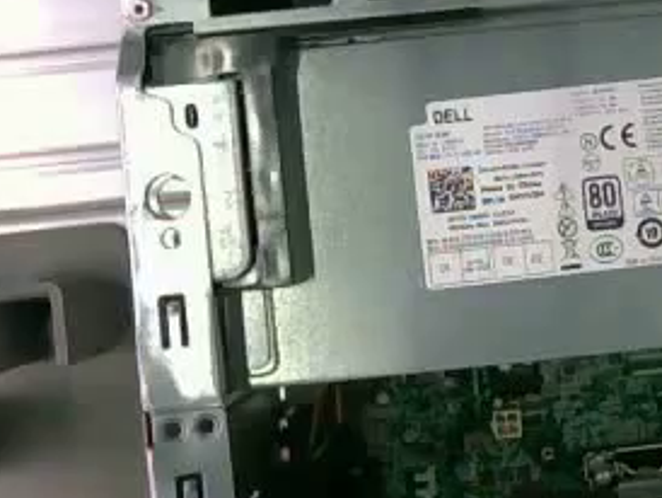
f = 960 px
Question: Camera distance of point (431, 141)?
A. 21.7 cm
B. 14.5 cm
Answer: A.

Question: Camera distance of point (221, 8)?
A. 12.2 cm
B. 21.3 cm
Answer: B.

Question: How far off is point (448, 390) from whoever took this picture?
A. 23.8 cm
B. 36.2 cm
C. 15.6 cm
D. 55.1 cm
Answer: B.

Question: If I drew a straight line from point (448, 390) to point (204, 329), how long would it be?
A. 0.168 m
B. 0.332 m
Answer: A.

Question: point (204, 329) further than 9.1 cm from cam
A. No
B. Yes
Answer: B.

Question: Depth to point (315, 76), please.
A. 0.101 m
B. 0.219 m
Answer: B.

